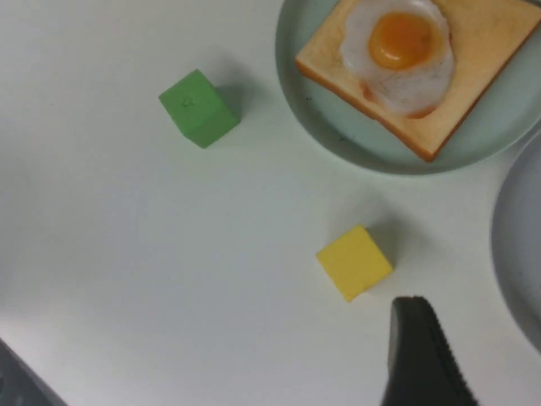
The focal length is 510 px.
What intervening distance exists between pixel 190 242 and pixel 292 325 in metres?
0.10

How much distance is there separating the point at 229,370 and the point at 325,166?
0.510 ft

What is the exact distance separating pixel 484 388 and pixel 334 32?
25.0 cm

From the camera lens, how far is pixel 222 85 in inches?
15.19

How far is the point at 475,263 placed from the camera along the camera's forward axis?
32.1cm

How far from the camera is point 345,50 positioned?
0.34 metres

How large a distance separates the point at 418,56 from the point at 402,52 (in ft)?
0.04

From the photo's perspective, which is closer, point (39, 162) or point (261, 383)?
point (261, 383)

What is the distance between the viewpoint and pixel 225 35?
15.42 inches

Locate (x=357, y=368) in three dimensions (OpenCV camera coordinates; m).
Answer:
(0.056, 0.108, 0.330)

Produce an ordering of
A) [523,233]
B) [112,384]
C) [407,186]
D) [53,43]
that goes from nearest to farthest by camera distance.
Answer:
[523,233] → [407,186] → [112,384] → [53,43]

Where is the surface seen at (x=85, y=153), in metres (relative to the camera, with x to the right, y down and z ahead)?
(-0.143, -0.039, 0.406)

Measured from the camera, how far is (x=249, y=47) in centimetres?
38.5

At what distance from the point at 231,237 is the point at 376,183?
0.11 m

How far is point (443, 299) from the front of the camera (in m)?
0.32

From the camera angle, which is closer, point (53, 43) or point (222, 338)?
point (222, 338)

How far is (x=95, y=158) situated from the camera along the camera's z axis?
40.3cm

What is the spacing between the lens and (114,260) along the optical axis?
38.6 cm

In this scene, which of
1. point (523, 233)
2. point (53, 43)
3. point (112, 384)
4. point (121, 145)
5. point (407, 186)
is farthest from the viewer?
point (53, 43)

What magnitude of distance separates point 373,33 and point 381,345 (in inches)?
8.02

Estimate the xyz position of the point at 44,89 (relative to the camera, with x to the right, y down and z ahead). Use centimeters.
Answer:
(-18.2, -9.1, 42.4)

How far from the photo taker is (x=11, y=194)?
1.368 feet
